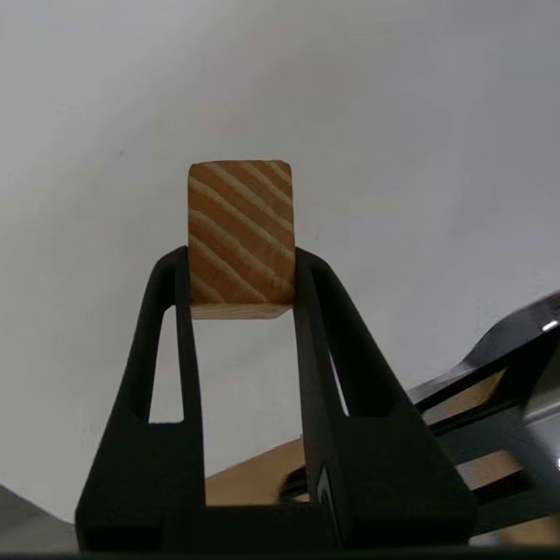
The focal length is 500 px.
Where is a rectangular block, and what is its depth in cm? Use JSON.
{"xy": [240, 191], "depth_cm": 11.8}
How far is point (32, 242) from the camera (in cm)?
30.8
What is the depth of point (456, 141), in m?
0.244
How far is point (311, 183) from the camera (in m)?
0.265
